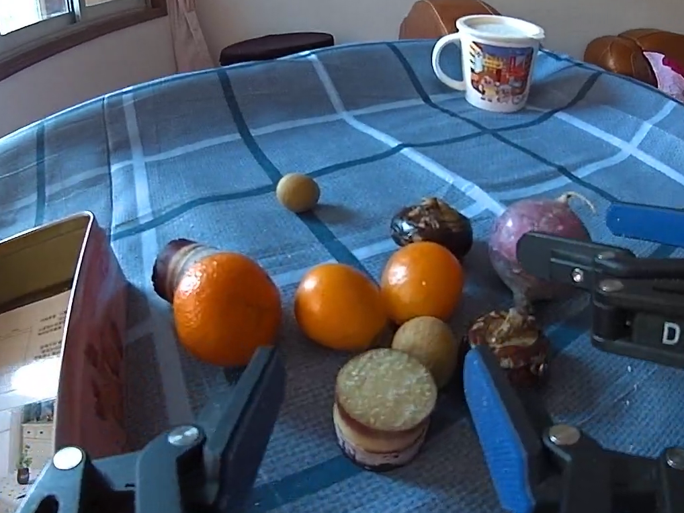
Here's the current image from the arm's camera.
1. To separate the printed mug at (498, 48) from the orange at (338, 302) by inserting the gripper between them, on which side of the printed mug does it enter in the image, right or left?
left
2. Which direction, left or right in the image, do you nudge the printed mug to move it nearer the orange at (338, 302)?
left
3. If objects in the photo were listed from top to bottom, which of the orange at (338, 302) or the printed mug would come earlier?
the printed mug
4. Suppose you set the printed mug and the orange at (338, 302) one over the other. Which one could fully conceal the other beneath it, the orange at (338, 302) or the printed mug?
the printed mug
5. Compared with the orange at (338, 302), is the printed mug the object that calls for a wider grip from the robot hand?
yes
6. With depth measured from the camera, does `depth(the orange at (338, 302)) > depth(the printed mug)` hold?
no
